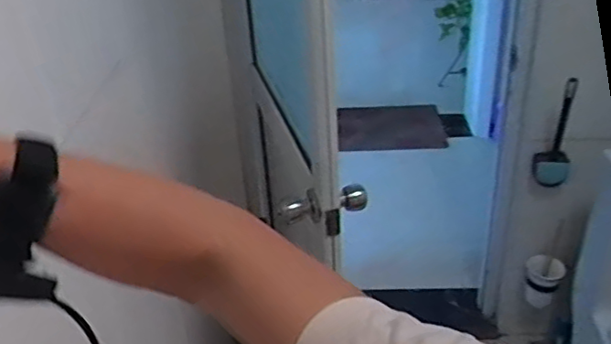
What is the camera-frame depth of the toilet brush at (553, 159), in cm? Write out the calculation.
Edge pixels: (568, 78), (556, 186)
True size parallel to the image plane: about 27.0 cm
Size in the image = sqrt((568 - 556)^2 + (186 - 78)^2) = 109 px
Focal length: about 650 px
Distance from the camera = focal length * true size / size in the image = 650 * 27.0 / 109 = 161.0 cm
